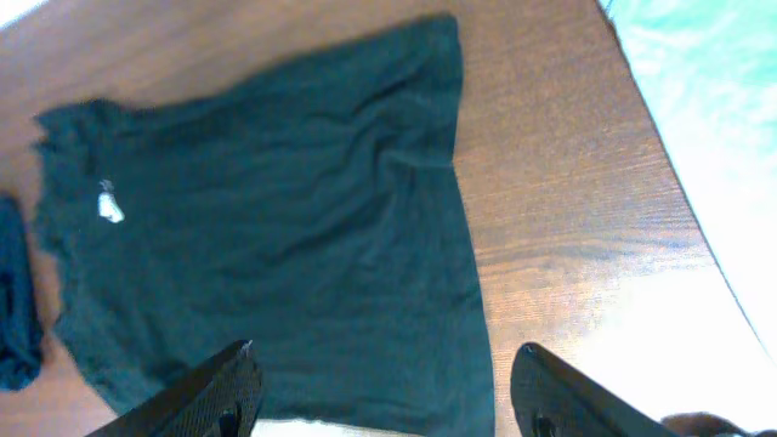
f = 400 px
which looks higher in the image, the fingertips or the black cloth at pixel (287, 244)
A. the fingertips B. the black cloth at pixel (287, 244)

B

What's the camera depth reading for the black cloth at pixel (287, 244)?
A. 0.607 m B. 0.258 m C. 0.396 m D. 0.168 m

C

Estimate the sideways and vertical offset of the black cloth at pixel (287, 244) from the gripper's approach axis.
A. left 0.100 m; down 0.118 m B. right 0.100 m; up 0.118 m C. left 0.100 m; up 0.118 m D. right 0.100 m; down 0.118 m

A

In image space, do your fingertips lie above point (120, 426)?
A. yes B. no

A

